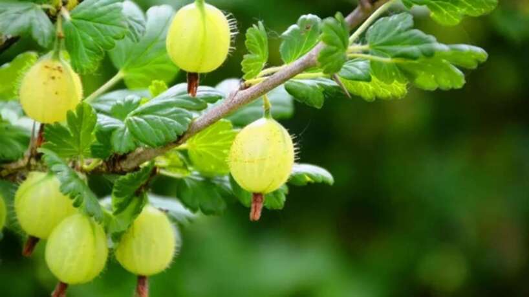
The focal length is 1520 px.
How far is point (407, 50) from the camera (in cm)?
32.8
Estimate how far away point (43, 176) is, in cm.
37.3
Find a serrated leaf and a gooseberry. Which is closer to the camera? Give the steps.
Serrated leaf: pixel (147, 52), depth ≈ 41.6 cm
Gooseberry: pixel (261, 160), depth ≈ 34.1 cm
Depths: 34.1 < 41.6
Answer: gooseberry
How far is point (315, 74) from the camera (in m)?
0.34
